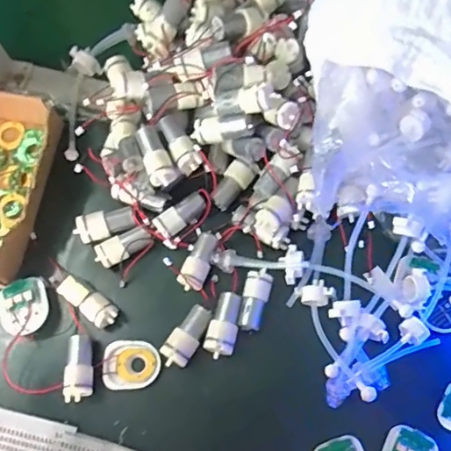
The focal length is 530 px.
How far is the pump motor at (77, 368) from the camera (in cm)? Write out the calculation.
Edges: (80, 333), (76, 402)
True span ≈ 7.0 cm
Apparent span = √((80 - 76)² + (402 - 333)²) = 69 px
Depth = focal length · true span / apparent span = 530 · 7.0 / 69 = 53.8 cm
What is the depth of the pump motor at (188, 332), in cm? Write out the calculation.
Edges: (206, 308), (167, 366)
True span ≈ 7.2 cm
Apparent span = √((206 - 167)² + (366 - 308)²) = 70 px
Depth = focal length · true span / apparent span = 530 · 7.2 / 70 = 54.5 cm
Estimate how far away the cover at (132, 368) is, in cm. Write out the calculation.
Edges: (101, 365), (162, 365)
True span ≈ 6.3 cm
Apparent span = 162 - 101 = 61 px
Depth = focal length · true span / apparent span = 530 · 6.3 / 61 = 54.7 cm
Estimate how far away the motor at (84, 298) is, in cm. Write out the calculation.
Edges: (53, 274), (114, 323)
True span ≈ 8.3 cm
Apparent span = √((114 - 53)² + (323 - 274)²) = 78 px
Depth = focal length · true span / apparent span = 530 · 8.3 / 78 = 56.4 cm
